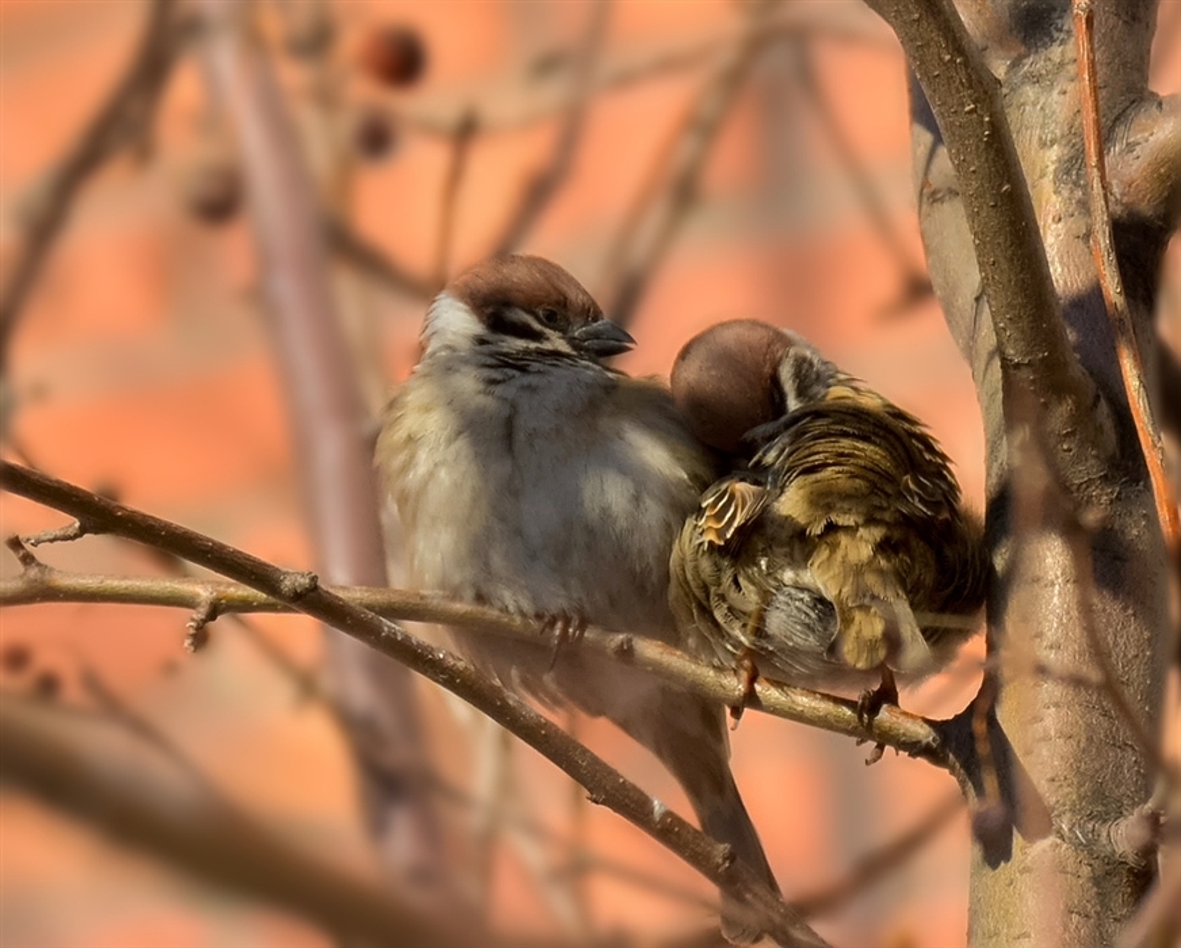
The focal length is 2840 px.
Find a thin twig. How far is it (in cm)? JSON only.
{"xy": [863, 183], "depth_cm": 60.1}
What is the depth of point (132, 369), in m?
0.743
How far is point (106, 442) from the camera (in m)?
0.737
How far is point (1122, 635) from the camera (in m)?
0.412
